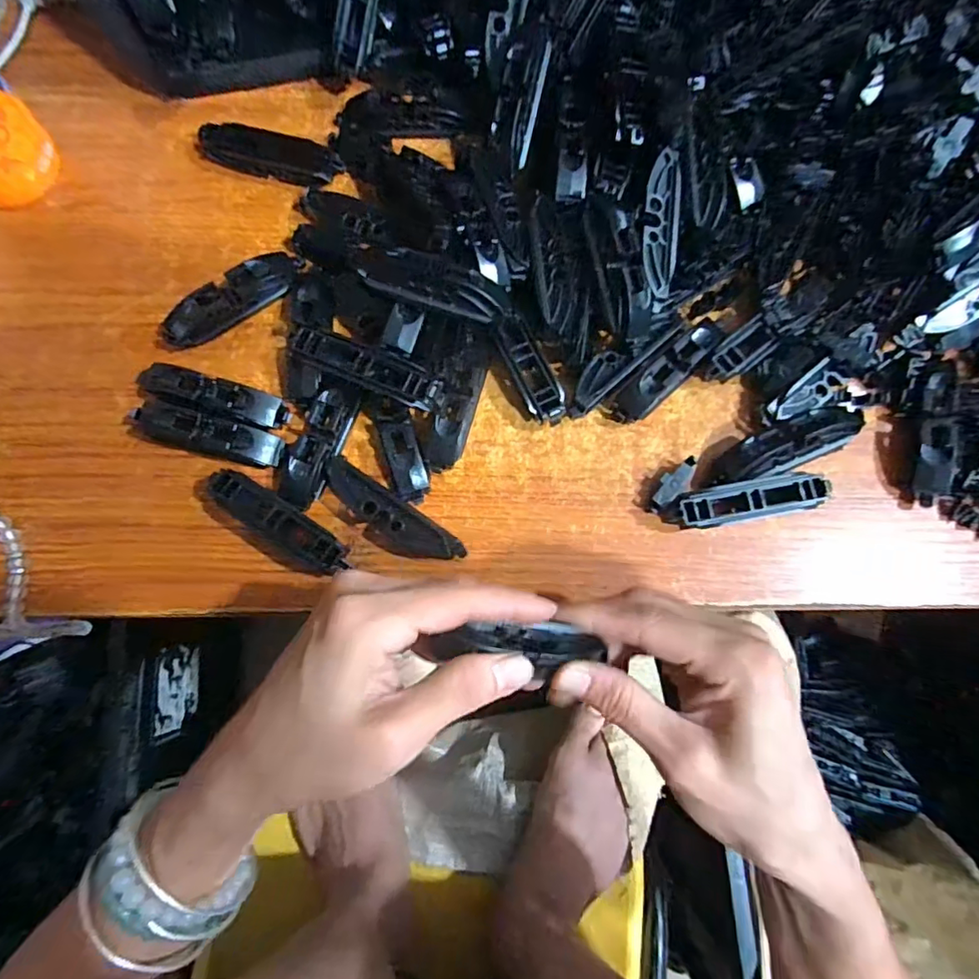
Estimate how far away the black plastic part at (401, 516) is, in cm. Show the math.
Edge pixels: (326, 463), (459, 558)
True span ≈ 8.2 cm
Span in the image = √((459 − 326)² + (558 − 463)²) = 163 px
Focal length ≈ 550 px
Distance = focal length × true span ÷ span in the image = 550 × 8.2 ÷ 163 = 27.7 cm
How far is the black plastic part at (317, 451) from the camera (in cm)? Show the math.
Edge pixels: (343, 385), (290, 504)
True span ≈ 6.7 cm
Span in the image = √((343 − 290)² + (504 − 385)²) = 130 px
Distance = focal length × true span ÷ span in the image = 550 × 6.7 ÷ 130 = 28.3 cm
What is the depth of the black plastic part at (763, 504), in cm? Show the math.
Edge pixels: (677, 514), (830, 485)
True span ≈ 8.0 cm
Span in the image = √((830 − 677)² + (514 − 485)²) = 156 px
Distance = focal length × true span ÷ span in the image = 550 × 8.0 ÷ 156 = 28.2 cm
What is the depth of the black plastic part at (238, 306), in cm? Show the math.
Edge pixels: (162, 341), (297, 257)
True span ≈ 8.6 cm
Span in the image = √((297 − 162)² + (341 − 257)²) = 159 px
Distance = focal length × true span ÷ span in the image = 550 × 8.6 ÷ 159 = 29.7 cm
